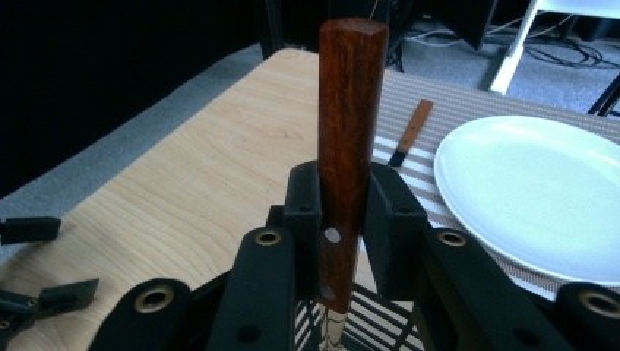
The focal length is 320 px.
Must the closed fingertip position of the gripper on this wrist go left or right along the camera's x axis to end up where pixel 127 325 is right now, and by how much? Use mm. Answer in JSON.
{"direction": "left", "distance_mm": 39}

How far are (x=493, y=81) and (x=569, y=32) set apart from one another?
0.71m

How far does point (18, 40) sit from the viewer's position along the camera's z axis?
0.84m

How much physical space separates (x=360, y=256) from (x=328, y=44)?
231mm

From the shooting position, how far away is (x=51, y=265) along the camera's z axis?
0.29m

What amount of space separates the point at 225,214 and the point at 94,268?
0.13m

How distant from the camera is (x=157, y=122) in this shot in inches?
57.33

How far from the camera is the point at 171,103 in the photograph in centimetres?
155.4

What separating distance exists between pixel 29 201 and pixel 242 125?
123.4 cm

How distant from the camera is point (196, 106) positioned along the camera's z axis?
60.10 inches

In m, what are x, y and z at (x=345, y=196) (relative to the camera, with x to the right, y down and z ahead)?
(0.010, 0.006, 0.090)

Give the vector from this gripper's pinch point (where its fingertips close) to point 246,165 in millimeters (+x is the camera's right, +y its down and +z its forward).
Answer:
(-81, -20, 253)

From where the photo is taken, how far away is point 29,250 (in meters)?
0.31

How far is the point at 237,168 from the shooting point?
1.188 feet

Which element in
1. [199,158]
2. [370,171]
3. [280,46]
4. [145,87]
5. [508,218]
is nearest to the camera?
[370,171]

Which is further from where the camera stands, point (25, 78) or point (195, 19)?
point (195, 19)

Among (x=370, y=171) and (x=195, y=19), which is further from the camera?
(x=195, y=19)

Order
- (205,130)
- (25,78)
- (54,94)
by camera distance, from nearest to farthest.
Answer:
(205,130) → (25,78) → (54,94)

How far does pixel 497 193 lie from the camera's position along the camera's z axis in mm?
308

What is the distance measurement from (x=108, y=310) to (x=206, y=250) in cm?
8.9

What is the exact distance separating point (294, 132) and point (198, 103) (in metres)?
1.29

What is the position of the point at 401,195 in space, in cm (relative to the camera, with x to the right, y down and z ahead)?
(2.4, 0.5, 8.1)

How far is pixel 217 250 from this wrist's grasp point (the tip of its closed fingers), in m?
0.21

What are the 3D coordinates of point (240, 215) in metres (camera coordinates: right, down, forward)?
(-0.068, 0.039, 0.317)

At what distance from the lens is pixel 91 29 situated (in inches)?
38.14

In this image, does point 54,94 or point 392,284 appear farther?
point 54,94

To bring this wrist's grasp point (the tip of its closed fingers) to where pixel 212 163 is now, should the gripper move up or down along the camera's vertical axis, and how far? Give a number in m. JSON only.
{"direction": "up", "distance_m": 0.024}
